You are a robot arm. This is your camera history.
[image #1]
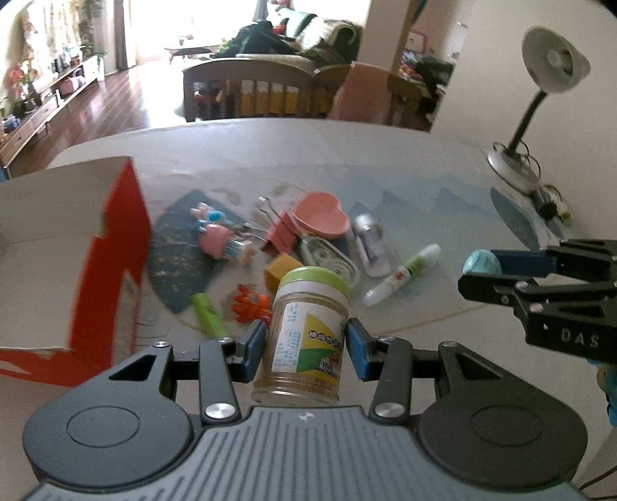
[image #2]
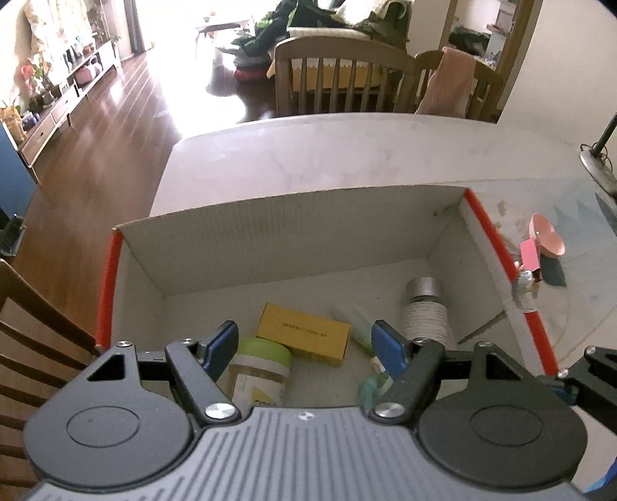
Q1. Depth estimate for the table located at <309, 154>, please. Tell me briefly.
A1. Close to 37.5 centimeters.

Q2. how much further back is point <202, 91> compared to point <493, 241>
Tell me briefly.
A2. It's 179.2 centimeters farther away.

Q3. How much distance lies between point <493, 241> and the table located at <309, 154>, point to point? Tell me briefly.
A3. Approximately 26.7 centimeters.

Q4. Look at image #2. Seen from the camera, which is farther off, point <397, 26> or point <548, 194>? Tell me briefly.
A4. It's point <397, 26>.

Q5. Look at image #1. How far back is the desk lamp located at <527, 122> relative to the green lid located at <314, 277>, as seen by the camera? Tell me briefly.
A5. That's about 36.9 centimeters.

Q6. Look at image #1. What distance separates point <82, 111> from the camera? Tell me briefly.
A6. Point <82, 111> sits about 207.9 centimeters away.

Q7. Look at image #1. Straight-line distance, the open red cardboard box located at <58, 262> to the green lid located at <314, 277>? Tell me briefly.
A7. Approximately 33.1 centimeters.

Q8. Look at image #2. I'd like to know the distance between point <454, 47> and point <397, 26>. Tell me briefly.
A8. About 161.2 centimeters.

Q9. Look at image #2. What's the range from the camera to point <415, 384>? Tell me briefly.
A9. I'd say 7.0 centimeters.

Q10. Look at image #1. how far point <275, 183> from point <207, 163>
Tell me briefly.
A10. Approximately 11.7 centimeters.

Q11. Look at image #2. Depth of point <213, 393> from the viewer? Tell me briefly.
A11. Around 6.7 centimeters.

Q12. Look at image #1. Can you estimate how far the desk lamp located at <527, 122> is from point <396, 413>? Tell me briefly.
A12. The distance is about 82.0 centimeters.

